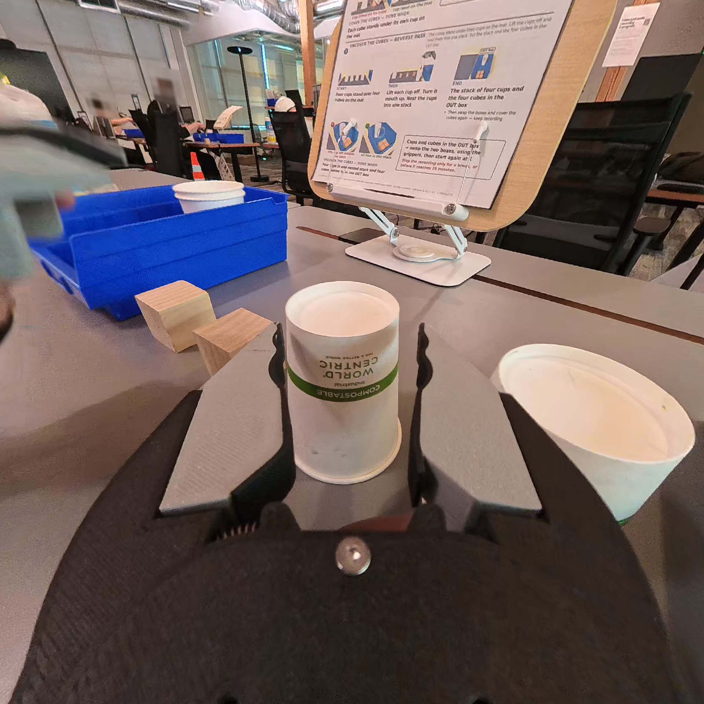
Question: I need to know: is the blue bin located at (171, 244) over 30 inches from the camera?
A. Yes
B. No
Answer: B

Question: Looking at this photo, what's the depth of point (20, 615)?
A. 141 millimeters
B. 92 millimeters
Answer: A

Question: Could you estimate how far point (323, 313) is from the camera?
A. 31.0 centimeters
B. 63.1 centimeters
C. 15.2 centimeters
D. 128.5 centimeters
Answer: C

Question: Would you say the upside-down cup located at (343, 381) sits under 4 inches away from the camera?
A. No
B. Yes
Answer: A

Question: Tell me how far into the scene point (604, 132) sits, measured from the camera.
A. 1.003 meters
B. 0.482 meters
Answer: A

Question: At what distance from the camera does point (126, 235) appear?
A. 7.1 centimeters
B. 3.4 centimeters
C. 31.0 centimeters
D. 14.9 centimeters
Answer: C

